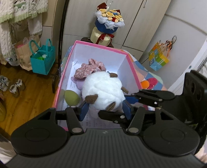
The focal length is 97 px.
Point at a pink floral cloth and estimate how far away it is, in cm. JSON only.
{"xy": [89, 70], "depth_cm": 26.1}
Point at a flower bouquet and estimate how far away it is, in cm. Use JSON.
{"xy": [109, 21], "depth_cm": 62.7}
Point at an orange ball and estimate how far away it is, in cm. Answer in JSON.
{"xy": [145, 84], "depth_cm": 41.6}
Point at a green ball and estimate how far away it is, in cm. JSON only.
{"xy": [72, 97], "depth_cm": 24.5}
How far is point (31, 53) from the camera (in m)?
0.76
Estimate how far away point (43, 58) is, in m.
0.82
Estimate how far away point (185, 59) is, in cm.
59.6
